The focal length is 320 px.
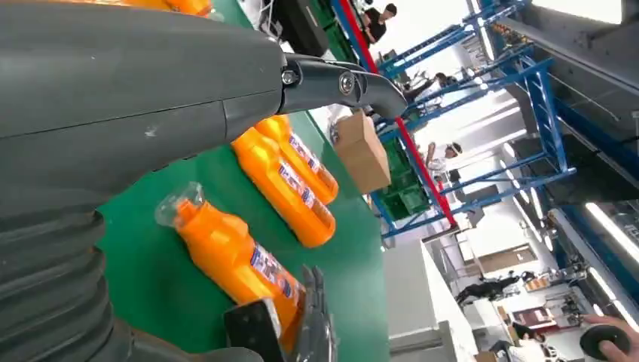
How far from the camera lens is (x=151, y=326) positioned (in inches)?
12.87

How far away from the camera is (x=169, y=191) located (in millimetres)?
417

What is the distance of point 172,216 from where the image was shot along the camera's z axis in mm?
364

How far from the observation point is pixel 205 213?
37.5cm

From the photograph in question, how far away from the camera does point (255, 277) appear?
0.397 meters

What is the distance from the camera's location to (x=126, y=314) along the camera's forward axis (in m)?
0.311

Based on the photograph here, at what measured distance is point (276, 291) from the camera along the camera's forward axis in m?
0.412
